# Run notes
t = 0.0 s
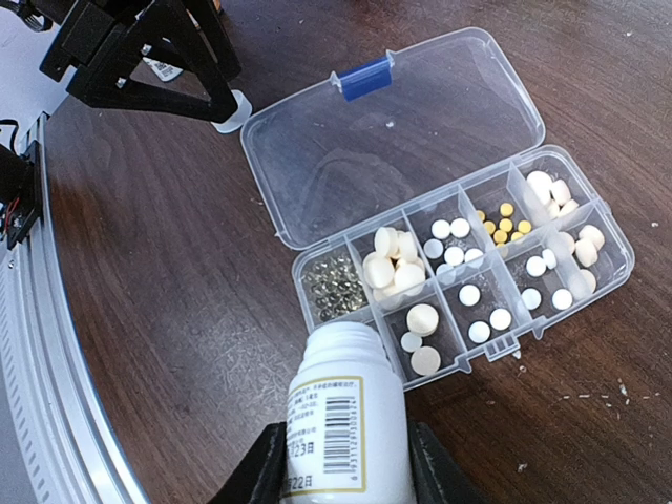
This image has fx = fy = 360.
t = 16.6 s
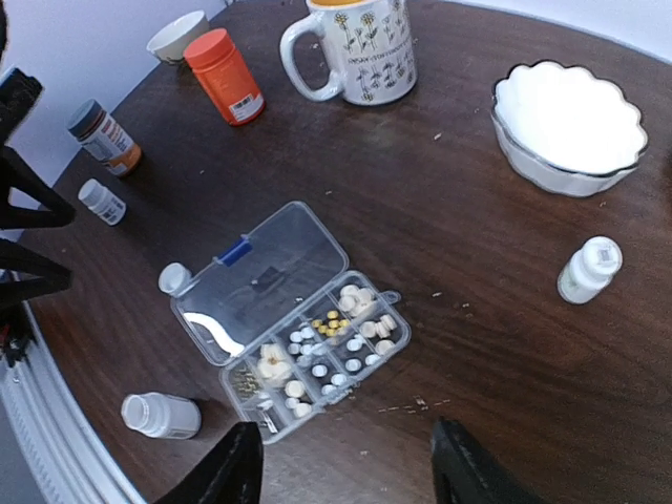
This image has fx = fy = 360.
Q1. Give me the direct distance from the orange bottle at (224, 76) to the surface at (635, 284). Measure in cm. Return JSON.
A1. {"estimate_cm": 41.9}

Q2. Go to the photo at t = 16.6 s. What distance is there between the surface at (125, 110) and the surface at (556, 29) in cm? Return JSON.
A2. {"estimate_cm": 69.5}

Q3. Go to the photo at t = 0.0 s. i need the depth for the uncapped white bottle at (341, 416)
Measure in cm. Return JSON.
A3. {"estimate_cm": 7.5}

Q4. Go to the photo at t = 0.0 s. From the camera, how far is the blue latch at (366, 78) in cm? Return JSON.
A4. {"estimate_cm": 15.1}

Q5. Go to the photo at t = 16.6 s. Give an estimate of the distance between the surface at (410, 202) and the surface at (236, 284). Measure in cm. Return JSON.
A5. {"estimate_cm": 15.7}

